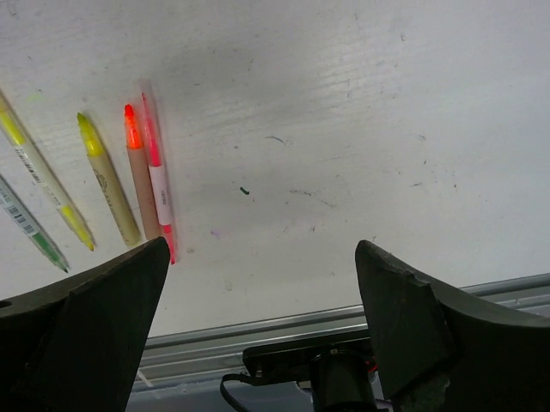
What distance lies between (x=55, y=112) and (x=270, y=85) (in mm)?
129

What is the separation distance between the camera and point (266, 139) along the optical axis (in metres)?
0.217

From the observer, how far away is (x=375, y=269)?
0.403ft

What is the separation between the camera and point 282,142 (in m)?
0.218

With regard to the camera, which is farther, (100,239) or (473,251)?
(473,251)

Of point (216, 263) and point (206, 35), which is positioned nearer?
point (206, 35)

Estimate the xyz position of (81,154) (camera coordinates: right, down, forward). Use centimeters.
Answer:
(-12.6, -3.7, 21.7)

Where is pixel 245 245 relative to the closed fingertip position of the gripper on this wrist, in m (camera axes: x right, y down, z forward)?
(-0.018, 0.011, 0.123)

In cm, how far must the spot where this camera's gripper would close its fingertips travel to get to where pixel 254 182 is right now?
9.5

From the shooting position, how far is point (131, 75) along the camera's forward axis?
0.189 meters

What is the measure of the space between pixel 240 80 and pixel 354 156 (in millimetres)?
90

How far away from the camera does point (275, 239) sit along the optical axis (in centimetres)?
27.0

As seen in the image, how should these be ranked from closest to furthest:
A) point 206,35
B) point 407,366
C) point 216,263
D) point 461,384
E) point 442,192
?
1. point 461,384
2. point 407,366
3. point 206,35
4. point 442,192
5. point 216,263

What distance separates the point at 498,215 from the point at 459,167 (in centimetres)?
6.6

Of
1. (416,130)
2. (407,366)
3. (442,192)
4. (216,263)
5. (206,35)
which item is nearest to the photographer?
(407,366)

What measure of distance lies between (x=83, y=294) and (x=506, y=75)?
24.2cm

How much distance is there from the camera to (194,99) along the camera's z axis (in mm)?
199

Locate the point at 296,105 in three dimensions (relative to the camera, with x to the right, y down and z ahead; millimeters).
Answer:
(13, -64, 204)

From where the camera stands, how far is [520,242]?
0.285 m

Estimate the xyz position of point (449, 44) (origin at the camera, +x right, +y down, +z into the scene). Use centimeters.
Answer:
(9.7, -9.4, 18.6)

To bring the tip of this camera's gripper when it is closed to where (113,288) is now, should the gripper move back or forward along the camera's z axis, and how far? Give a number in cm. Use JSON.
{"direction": "back", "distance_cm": 4.8}

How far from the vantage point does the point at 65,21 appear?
0.171 metres

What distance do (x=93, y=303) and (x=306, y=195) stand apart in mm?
174

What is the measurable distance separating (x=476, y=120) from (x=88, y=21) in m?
0.234

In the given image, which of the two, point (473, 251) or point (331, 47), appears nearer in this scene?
point (331, 47)

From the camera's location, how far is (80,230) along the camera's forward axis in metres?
0.246

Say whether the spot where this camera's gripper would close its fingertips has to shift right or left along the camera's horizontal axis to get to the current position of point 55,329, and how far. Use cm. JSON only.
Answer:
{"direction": "left", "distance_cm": 4.3}
